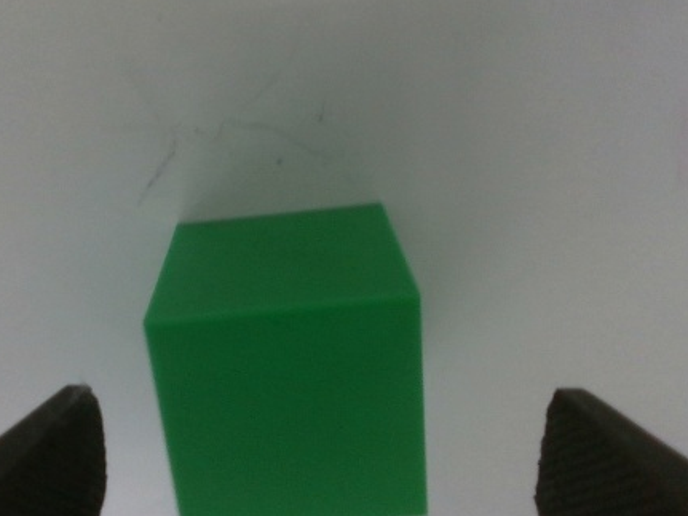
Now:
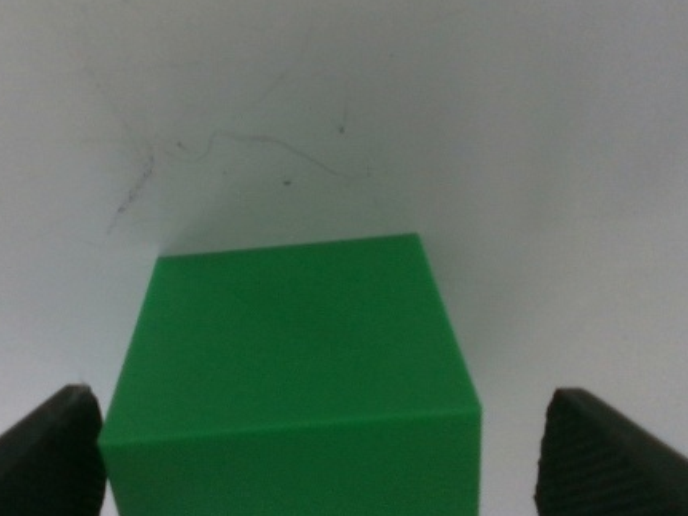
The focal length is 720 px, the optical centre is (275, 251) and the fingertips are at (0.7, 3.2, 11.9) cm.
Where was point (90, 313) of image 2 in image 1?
[122, 274]
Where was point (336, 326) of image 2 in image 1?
[314, 257]
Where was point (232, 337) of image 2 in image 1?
[236, 267]
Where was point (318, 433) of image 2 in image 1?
[297, 317]
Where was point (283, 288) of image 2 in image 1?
[275, 238]
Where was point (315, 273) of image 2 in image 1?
[300, 228]
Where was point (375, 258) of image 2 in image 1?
[347, 218]
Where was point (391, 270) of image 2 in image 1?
[360, 224]
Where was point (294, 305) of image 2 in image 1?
[283, 247]
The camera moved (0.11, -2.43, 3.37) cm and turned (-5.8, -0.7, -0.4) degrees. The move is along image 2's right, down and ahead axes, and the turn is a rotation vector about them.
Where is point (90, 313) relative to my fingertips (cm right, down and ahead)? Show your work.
Same point in image 1: (122, 274)
Lens distortion: small
Corrected for the turn = (122, 274) rotated by (5.8, 0.7, 0.4) degrees = (131, 200)
Parallax in y = 200 − 313 = -113 px
Pixels from centre = 200 − 251 = -51 px
Depth = (focal length × move down − pixels from centre × move ahead) ÷ parallax = (720 × (-2.43) − (-51) × 3.37) ÷ (-113) = (-1749.6 − (-171.87)) ÷ (-113) = -1577.73 ÷ (-113) = 14.0 cm
Right of the camera = (x − centre x) × depth ÷ focal length = (90 − 275) × 14.0 ÷ 720 = -3.6 cm
Down from the camera = (y − centre y) × depth ÷ focal length = (313 − 251) × 14.0 ÷ 720 = 1.2 cm
Offset = (right, down, depth) − fingertips = (-3.6, 1.2, 14.0) − (0.7, 3.2, 11.9) = (-4.3, -2.0, 2.1) cm
If I closed now, would that point be between the fingertips? no
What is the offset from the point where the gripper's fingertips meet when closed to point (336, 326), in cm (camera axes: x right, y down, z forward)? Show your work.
Same point in image 1: (314, 257)
Lens distortion: small
Corrected for the turn = (314, 257) rotated by (5.8, 0.7, 0.4) degrees = (323, 184)
Parallax in y = 184 − 326 = -142 px
Pixels from centre = 184 − 251 = -67 px
Depth = (focal length × move down − pixels from centre × move ahead) ÷ parallax = (720 × (-2.43) − (-67) × 3.37) ÷ (-142) = (-1749.6 − (-225.79)) ÷ (-142) = -1523.81 ÷ (-142) = 10.7 cm
Right of the camera = (x − centre x) × depth ÷ focal length = (336 − 275) × 10.7 ÷ 720 = 0.9 cm
Down from the camera = (y − centre y) × depth ÷ focal length = (326 − 251) × 10.7 ÷ 720 = 1.1 cm
Offset = (right, down, depth) − fingertips = (0.9, 1.1, 10.7) − (0.7, 3.2, 11.9) = (0.2, -2.1, -1.2) cm
If I closed now, would that point be between the fingertips? no
